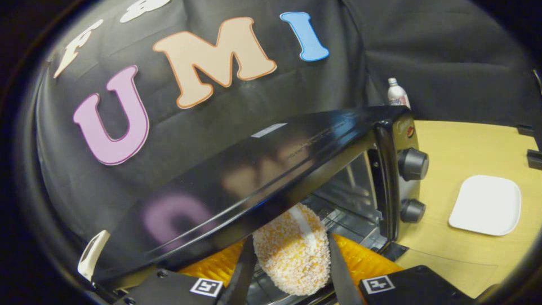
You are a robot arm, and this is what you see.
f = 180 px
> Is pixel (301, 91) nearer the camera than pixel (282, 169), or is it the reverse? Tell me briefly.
That's pixel (282, 169).
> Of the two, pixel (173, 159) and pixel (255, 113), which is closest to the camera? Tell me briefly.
That's pixel (173, 159).
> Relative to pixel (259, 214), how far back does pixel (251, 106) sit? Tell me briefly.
Approximately 19 inches.
